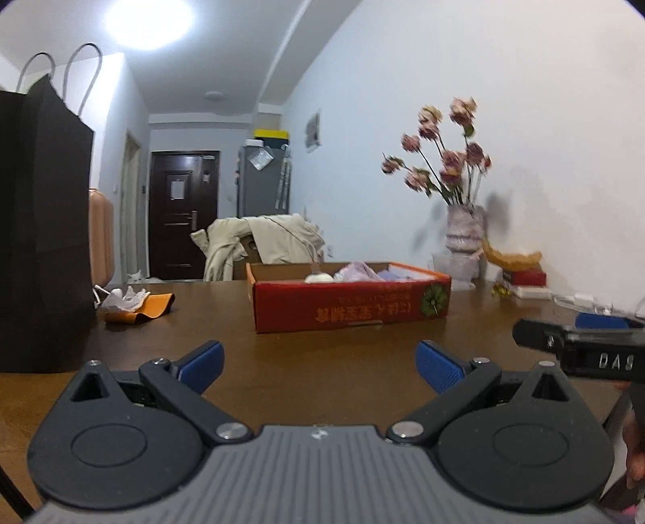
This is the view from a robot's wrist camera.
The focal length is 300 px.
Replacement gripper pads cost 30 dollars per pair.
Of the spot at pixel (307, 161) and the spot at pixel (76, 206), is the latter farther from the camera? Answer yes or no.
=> no
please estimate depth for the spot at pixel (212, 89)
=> 3.212 m
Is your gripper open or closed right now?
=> My gripper is open, with its two blue-tipped fingers spread apart.
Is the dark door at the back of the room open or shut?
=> The dark door is shut.
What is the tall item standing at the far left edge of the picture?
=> It is a black bag with two looped handles.
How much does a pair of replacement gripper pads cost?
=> 30 dollars
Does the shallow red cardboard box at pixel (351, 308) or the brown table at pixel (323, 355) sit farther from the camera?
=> the shallow red cardboard box
